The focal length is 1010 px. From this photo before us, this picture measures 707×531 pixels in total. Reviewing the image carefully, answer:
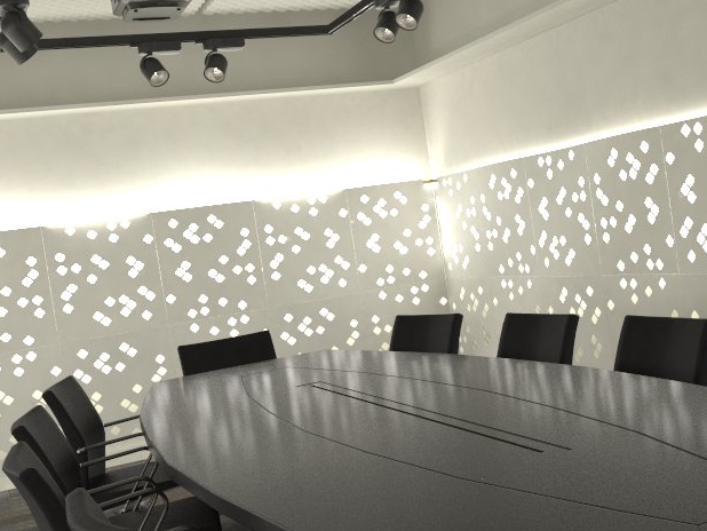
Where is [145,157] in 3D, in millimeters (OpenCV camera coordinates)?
(-1208, -633, 6063)

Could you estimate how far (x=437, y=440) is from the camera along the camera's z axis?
2262 millimetres

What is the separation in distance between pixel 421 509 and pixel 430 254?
499cm

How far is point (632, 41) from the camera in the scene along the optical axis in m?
4.51

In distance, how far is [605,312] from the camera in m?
4.90

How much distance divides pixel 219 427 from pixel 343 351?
1.38 m

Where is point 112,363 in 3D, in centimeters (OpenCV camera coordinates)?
(-134, 55, 583)

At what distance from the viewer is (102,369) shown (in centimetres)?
596

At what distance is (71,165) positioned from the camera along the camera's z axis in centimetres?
592

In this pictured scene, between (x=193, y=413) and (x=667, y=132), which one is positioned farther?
(x=667, y=132)

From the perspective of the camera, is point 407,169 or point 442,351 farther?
point 407,169

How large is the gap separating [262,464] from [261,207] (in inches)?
155

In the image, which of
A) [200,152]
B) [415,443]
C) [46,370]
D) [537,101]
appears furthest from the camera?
[200,152]

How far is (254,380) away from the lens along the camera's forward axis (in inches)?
147

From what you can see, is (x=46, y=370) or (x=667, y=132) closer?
(x=667, y=132)

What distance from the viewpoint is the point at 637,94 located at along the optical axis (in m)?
4.52

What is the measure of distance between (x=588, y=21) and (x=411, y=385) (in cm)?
249

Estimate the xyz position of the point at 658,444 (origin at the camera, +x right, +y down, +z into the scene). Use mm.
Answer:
(585, 344, 1908)

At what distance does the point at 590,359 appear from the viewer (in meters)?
5.10

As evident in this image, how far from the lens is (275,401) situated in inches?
125

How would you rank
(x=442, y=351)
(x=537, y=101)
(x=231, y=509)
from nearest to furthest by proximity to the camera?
(x=231, y=509), (x=442, y=351), (x=537, y=101)

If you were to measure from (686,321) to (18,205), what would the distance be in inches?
161

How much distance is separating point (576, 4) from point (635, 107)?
1.77 feet
